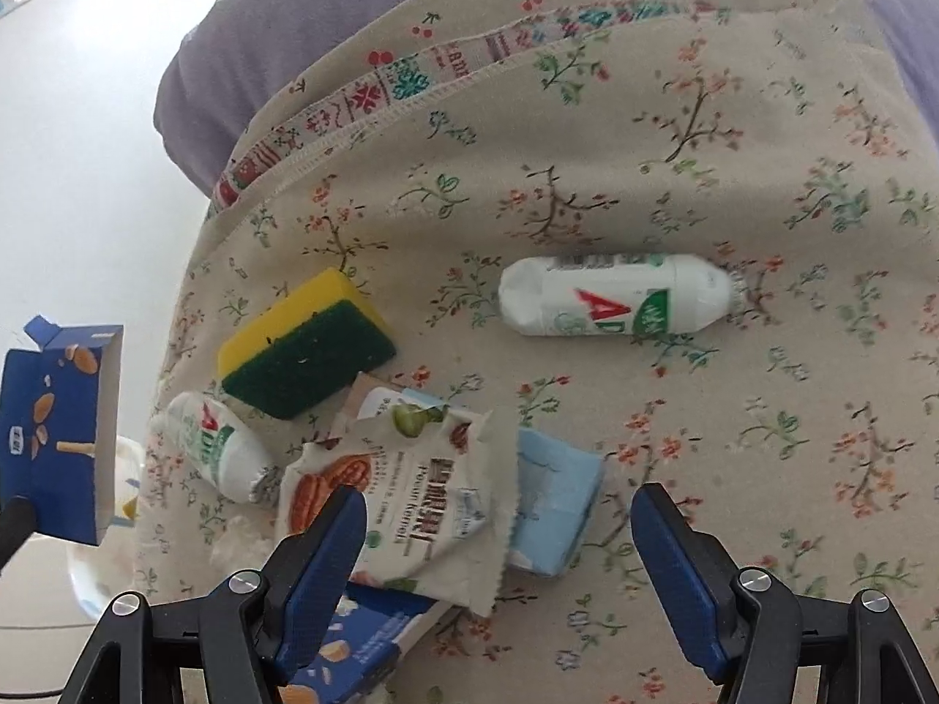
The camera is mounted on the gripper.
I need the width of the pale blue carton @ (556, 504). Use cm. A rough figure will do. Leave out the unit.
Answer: 3
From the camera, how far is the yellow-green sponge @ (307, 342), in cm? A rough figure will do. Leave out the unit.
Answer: 21
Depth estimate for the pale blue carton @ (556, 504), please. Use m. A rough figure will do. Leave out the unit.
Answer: 0.16
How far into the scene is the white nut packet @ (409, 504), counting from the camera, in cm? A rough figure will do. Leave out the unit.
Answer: 16
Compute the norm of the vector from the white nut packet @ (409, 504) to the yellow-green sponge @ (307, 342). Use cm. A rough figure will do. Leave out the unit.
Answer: 10
